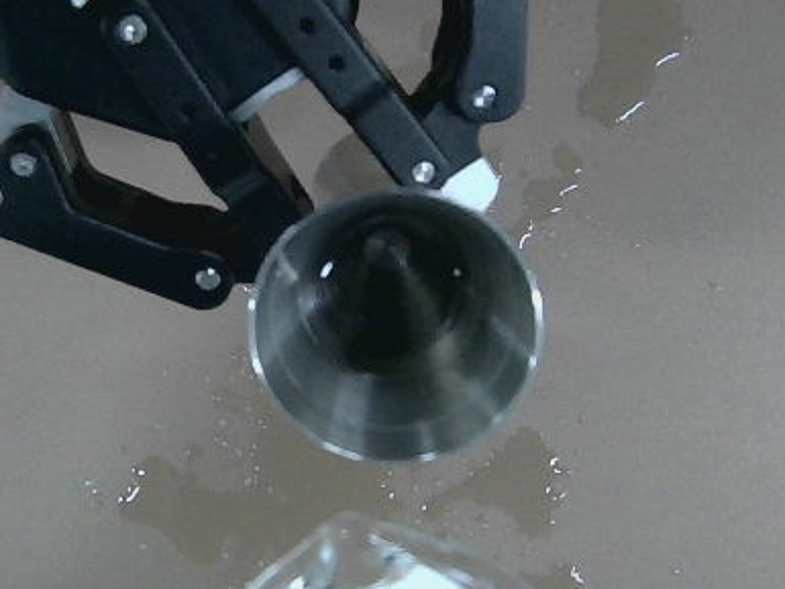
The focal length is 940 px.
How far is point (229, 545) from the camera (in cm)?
38.5
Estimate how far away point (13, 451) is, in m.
0.39
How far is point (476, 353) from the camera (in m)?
0.17
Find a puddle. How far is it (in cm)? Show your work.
Position in the image: (641, 15)
Opposite edges: (597, 33), (683, 52)
Span in pixels = sqrt((683 - 597)**2 + (52 - 33)**2) = 88 px
True span ~ 3.2 cm
Distance = focal length * true span / span in pixels = 940 * 3.2 / 88 = 34.2 cm
